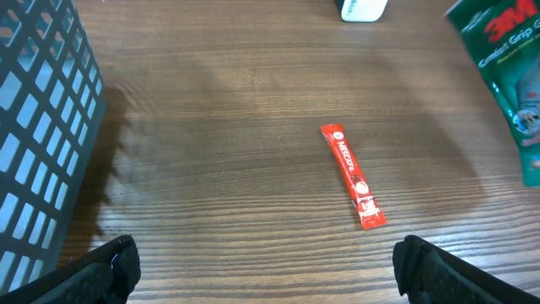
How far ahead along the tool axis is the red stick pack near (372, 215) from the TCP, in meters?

0.204m

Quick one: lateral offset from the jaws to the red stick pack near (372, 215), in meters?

right: 0.129m

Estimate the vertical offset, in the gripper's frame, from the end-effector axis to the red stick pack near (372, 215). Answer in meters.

down: 0.150m

